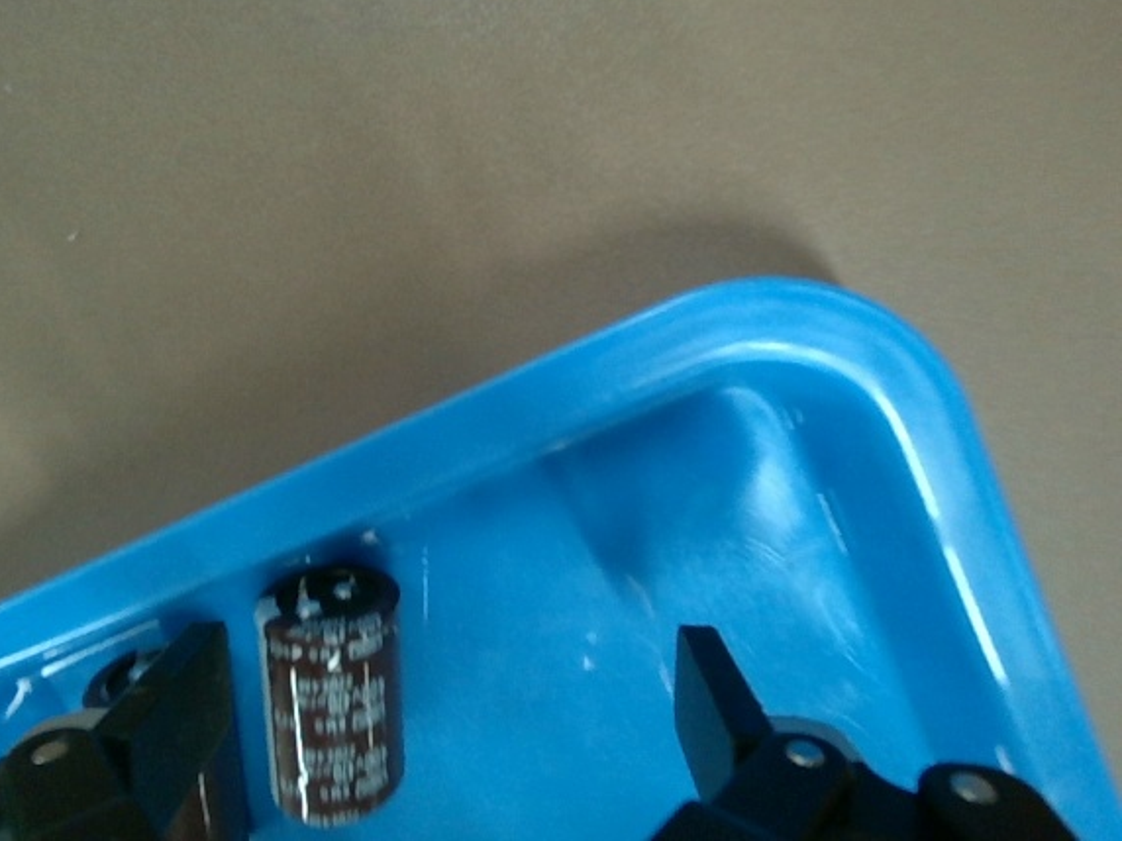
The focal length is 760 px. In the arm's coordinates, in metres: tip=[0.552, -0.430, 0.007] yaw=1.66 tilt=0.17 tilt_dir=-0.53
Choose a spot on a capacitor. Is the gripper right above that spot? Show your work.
Capacitor: pixel (334, 716)
Where the gripper would land: (460, 638)
Offset right in the picture ≈ -0.021 m
Offset up in the picture ≈ -0.002 m
Picture right, in the arm's axes = (cos(yaw), sin(yaw)) = (cos(1.66), sin(1.66)) = (-0.089, 0.996)
Picture up, in the arm's axes = (-sin(yaw), cos(yaw)) = (-0.996, -0.089)
Move = offset right × picture right + offset up × picture up = -0.021 × (-0.089, 0.996) + (-0.002) × (-0.996, -0.089) = (0.004, -0.021) m
Goal = tip + move = (0.552, -0.430) + (0.004, -0.021) = (0.556, -0.451) m
Length of the move = √(0.004² + (-0.021)²) = 0.021 m
Lined up (within 0.02 m)? 0.021 ≥ 0.02, so no
